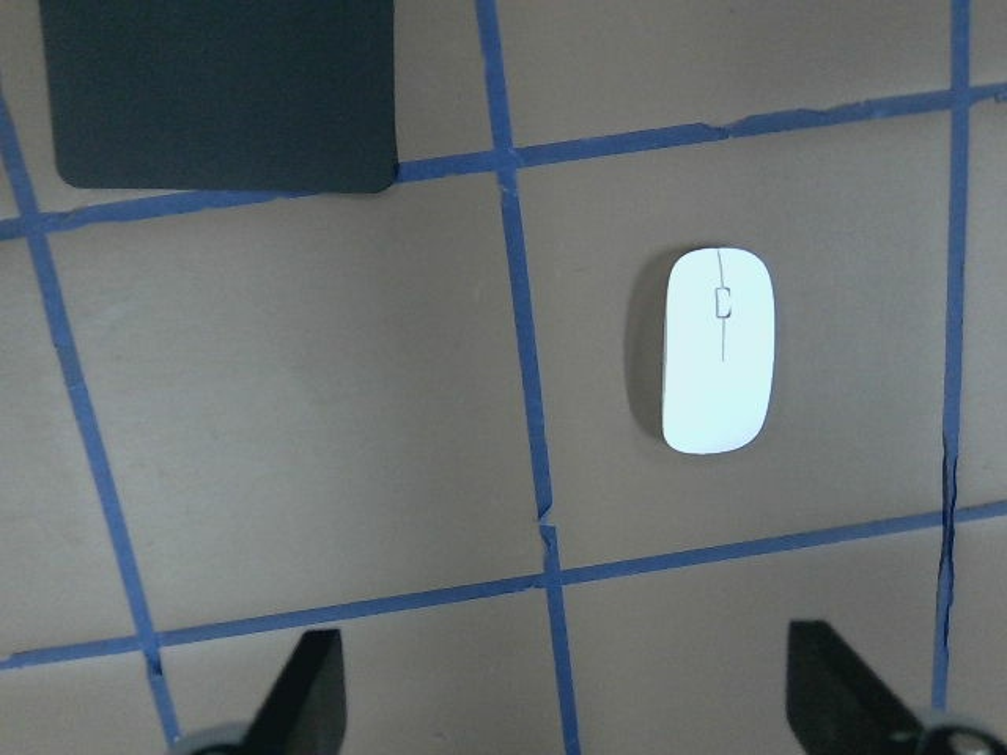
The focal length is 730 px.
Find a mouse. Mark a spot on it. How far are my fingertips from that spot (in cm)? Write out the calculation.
Where the fingertips would meet: at (562, 645), depth ≈ 16.0 cm
Mouse: at (718, 305), depth ≈ 37.5 cm
Ahead = object depth - fingertip depth = 37.5 - 16.0 = 21.5 cm
Right of the fingertips ≈ 9.5 cm
Down from the fingertips ≈ -9.4 cm
Total distance = √(ahead² + right² + down²) = √(21.5² + 9.5² + (-9.4)²) = 25.3 cm
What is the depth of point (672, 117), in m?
0.37
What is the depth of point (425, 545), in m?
0.42
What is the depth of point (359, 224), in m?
0.37
